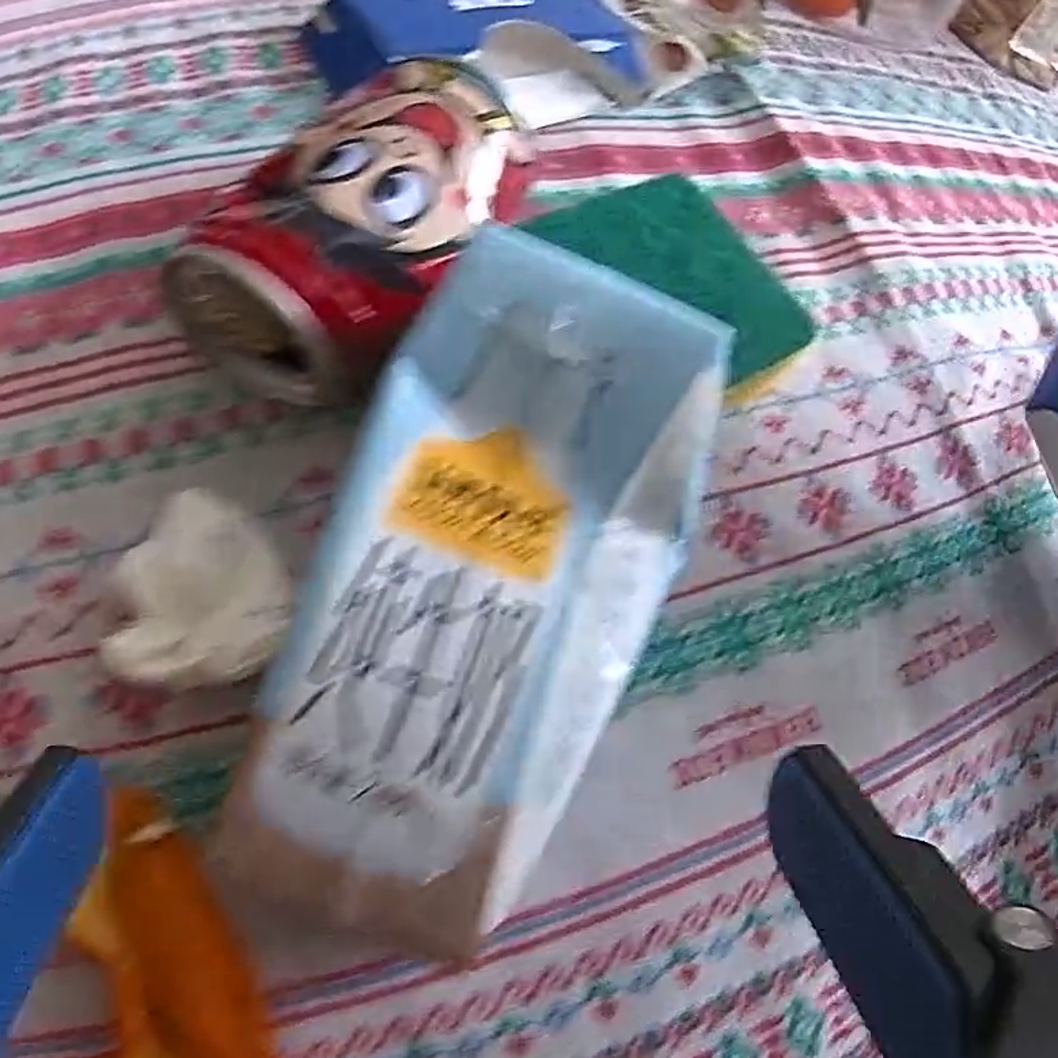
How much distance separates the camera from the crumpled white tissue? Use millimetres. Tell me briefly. Somewhere near 149 mm.
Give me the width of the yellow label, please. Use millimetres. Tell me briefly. Just about 27 mm.
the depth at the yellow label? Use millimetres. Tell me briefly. Looks like 130 mm.
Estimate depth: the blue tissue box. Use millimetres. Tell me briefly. 230 mm, roughly.
